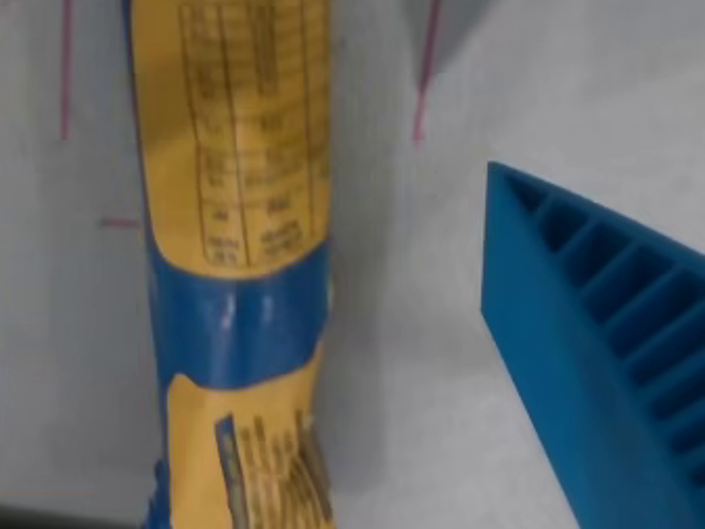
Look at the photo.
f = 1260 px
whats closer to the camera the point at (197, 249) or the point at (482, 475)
the point at (197, 249)

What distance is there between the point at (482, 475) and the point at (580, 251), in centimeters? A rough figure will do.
about 15 cm

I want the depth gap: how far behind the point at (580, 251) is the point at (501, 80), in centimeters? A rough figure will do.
about 10 cm

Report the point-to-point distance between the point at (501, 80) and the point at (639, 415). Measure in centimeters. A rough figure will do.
about 13 cm

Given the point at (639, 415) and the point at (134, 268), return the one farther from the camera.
the point at (134, 268)

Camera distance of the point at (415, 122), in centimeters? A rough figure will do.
about 23 cm

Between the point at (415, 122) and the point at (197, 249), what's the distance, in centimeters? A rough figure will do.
about 5 cm

